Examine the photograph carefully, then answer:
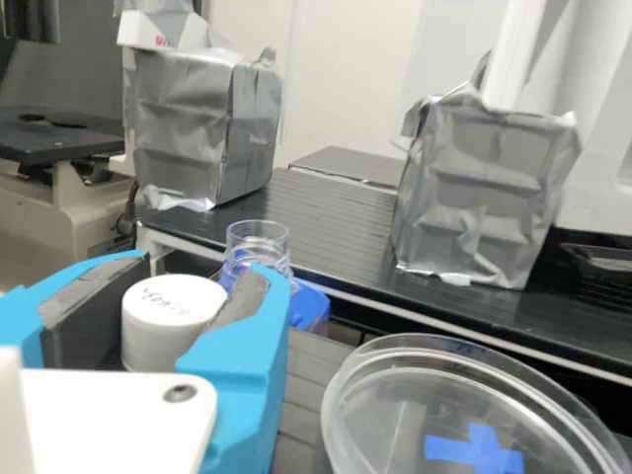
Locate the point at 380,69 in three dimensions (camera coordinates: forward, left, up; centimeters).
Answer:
(104.6, -14.6, 40.5)

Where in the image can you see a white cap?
(170,321)

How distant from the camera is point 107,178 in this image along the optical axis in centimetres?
43.0

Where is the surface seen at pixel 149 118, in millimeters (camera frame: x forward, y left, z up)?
(352, 138, 97)

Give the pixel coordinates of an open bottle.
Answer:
(259,248)

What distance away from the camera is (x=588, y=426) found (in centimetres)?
16.0

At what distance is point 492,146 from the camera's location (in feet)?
0.877

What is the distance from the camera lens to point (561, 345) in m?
0.236

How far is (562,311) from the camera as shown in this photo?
275 mm

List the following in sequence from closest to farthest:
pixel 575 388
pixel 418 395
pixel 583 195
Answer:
pixel 418 395 < pixel 575 388 < pixel 583 195

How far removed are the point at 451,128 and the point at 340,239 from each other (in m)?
0.119

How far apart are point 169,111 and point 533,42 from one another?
0.261 metres

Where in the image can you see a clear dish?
(338, 399)

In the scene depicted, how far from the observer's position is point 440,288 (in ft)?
0.916

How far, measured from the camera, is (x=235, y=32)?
1.149 metres

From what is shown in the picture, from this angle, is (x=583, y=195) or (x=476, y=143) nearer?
(x=476, y=143)

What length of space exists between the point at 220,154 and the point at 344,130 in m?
0.813

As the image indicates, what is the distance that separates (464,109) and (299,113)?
3.042 feet

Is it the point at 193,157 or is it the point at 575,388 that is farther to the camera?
the point at 193,157

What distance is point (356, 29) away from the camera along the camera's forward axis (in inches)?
40.88
